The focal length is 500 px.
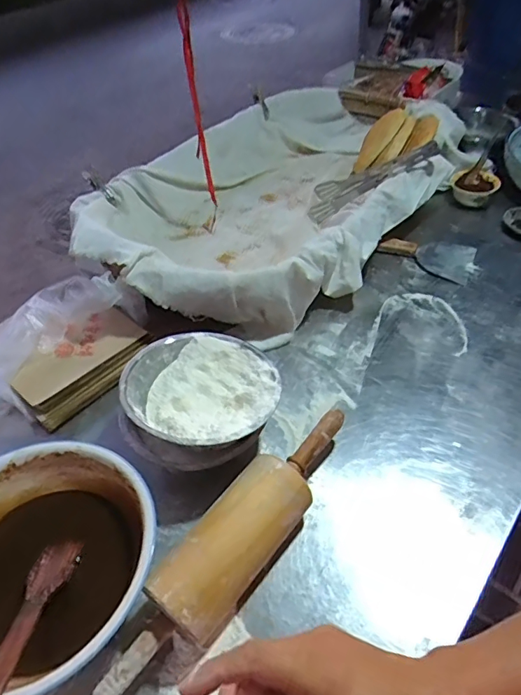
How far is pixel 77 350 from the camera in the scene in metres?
0.755

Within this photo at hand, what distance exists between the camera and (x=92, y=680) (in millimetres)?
500

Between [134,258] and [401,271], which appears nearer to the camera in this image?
[134,258]

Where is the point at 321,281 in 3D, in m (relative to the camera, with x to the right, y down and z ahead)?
(0.091, -0.099, 0.757)

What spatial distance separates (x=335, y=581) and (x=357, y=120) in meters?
0.963

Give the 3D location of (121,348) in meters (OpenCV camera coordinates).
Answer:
(-0.207, 0.002, 0.748)

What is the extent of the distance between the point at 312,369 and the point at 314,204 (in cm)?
38.9

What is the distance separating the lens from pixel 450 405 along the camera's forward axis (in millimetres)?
687

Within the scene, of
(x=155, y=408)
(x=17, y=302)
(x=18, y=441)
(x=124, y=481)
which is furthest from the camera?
(x=17, y=302)

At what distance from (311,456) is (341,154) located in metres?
0.776

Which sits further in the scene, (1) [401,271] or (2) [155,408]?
(1) [401,271]

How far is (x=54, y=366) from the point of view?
731mm

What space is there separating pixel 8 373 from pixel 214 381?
0.975 feet

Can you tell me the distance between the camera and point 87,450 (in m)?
0.571

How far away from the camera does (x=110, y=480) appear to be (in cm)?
57.9

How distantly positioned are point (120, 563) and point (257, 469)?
0.732 feet

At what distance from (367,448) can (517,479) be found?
0.589 ft

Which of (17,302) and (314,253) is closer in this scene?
(314,253)

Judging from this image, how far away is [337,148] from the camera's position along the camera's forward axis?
1.125 meters

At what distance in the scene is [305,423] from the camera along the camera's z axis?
68.0cm

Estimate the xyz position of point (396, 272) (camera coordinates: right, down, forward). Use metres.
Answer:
(0.240, -0.132, 0.891)

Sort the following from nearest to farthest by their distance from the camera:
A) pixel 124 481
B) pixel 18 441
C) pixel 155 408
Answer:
pixel 124 481 → pixel 155 408 → pixel 18 441

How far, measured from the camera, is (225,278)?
0.723 m
